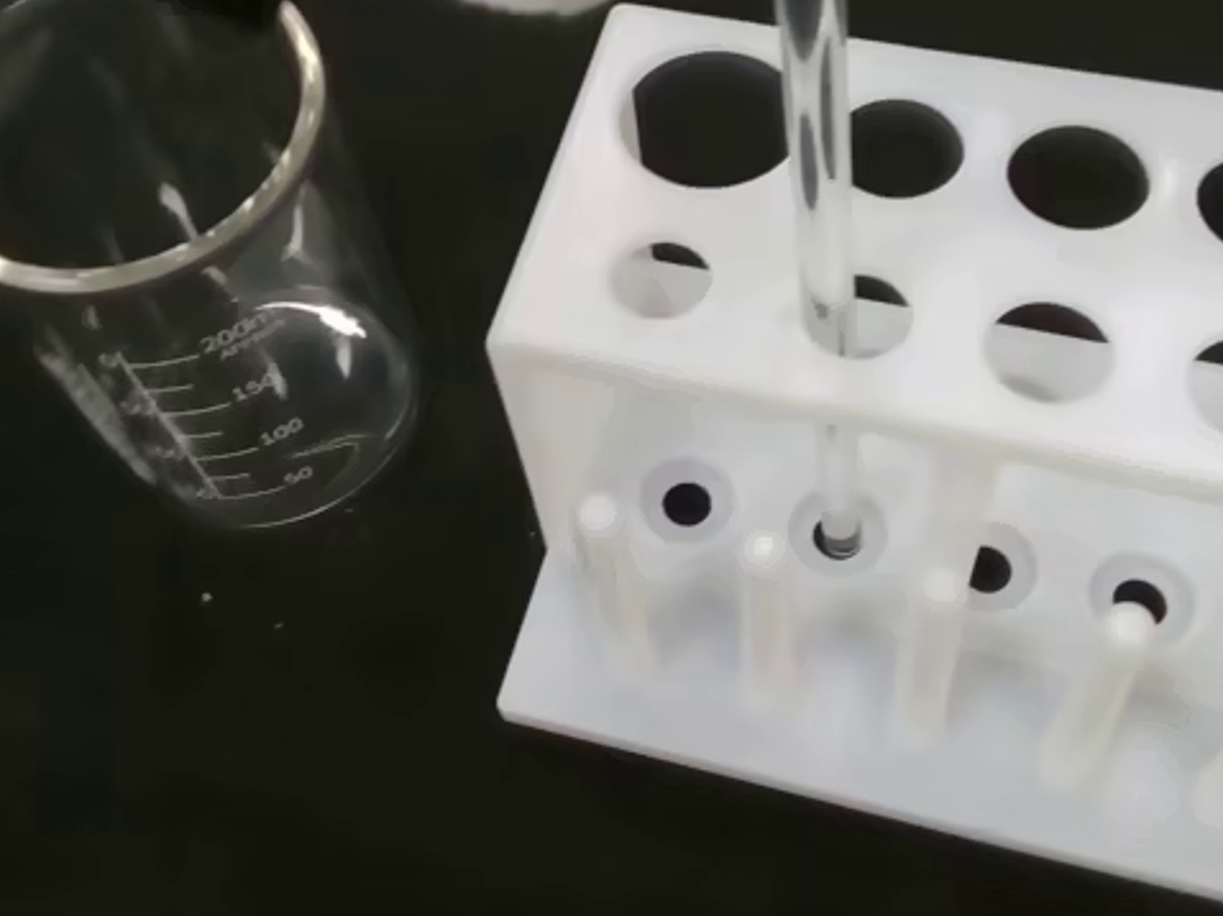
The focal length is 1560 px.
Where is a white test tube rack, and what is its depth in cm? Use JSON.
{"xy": [1034, 433], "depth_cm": 22.0}
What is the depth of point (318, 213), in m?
0.258
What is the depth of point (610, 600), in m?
0.262
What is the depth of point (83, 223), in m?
0.289
